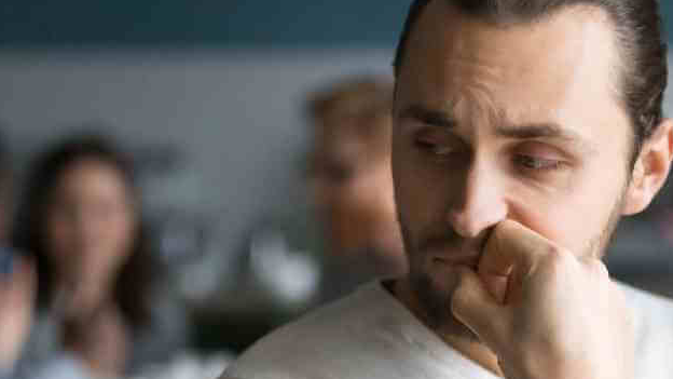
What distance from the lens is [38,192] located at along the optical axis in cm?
343

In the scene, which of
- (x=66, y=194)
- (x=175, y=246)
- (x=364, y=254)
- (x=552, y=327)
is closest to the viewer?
(x=552, y=327)

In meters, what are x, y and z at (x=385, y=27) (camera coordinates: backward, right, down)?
(-5.44, 0.18, -0.59)

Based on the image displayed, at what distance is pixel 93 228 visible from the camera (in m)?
3.39

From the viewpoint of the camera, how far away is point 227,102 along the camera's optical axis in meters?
5.49

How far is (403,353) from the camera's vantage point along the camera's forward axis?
102 centimetres

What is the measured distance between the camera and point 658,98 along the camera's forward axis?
3.39 feet

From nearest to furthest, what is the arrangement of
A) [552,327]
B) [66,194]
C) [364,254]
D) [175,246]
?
[552,327] < [364,254] < [66,194] < [175,246]

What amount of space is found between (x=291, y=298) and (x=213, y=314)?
0.82 ft

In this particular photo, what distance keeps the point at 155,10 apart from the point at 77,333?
94.0 inches

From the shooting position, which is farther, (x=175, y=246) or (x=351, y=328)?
(x=175, y=246)

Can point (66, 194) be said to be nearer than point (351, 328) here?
No

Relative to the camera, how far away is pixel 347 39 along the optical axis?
5496mm

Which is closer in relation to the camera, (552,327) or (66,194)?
(552,327)

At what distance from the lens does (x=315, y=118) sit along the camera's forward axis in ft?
8.34

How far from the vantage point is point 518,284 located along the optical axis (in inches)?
36.7

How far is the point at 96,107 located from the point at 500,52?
469cm

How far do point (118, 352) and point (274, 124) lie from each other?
221 centimetres

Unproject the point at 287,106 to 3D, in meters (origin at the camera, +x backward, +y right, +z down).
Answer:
(-5.49, -0.18, -0.31)

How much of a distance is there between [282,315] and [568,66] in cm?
339

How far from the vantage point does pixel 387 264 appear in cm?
216

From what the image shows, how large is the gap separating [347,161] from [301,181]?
3.03m

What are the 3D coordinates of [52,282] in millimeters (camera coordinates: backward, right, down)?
(-3419, -651, 213)
